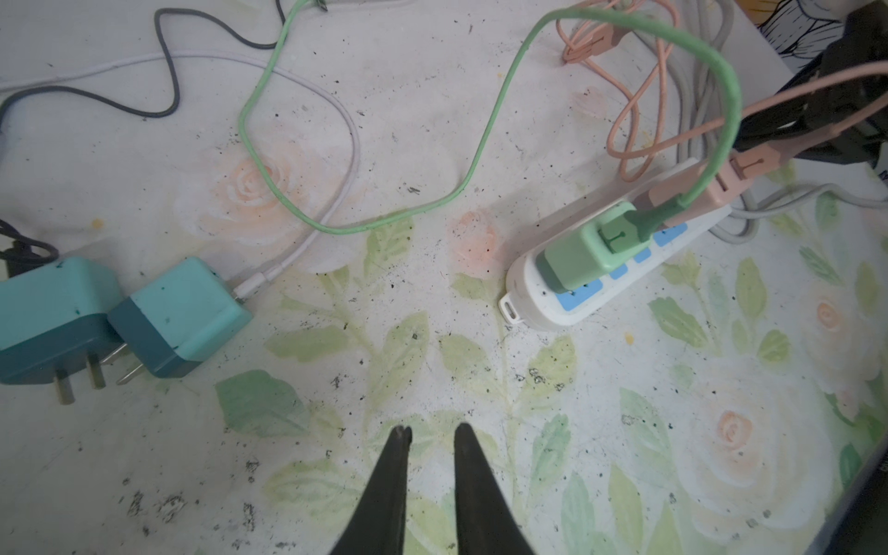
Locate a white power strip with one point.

column 528, row 299

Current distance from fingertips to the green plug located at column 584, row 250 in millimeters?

120 mm

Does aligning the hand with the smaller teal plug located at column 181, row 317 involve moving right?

No

